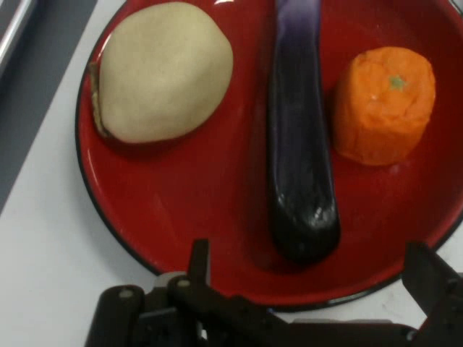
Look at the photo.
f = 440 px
| the red plate at (x=194, y=188) camera distance (centimetres) | 28.1 |
| the orange fruit at (x=385, y=105) camera distance (centimetres) | 22.6 |
| the potato at (x=164, y=73) camera distance (centimetres) | 23.8 |
| the orange fruit at (x=385, y=105) physical width (centimetres) | 5.1 |
| distance from the orange fruit at (x=385, y=105) to the potato at (x=164, y=73) (centimetres) | 11.7 |
